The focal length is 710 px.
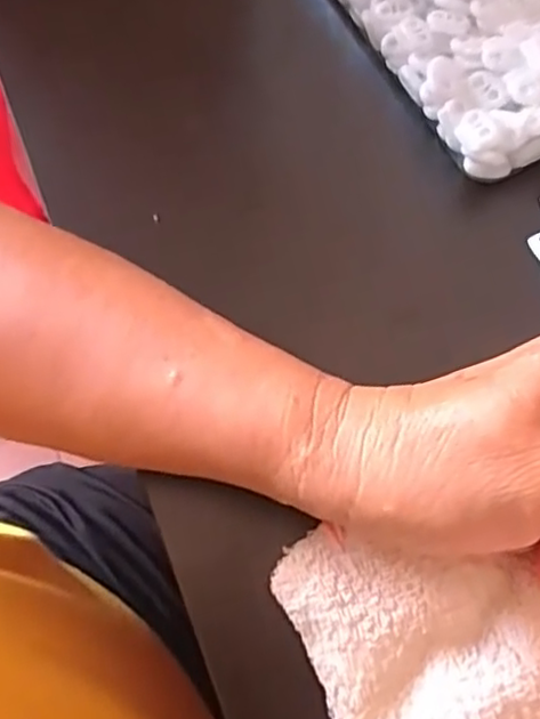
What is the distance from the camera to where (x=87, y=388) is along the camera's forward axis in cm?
25.8

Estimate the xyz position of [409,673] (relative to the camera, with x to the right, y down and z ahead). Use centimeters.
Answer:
(4.9, 10.3, 25.8)

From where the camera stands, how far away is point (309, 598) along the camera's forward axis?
0.875 ft

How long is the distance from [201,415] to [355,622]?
89 millimetres

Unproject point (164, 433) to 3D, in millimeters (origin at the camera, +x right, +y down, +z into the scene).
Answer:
(-33, 22, 251)

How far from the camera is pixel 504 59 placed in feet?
1.068

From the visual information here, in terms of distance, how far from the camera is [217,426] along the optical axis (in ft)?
0.791

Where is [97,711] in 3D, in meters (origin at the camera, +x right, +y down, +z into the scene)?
(-0.059, 0.123, 0.292)

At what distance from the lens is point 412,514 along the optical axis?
0.718 feet

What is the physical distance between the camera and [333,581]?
267 millimetres

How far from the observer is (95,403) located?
25.8 cm

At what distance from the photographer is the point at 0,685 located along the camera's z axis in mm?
252

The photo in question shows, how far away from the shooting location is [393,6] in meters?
0.345
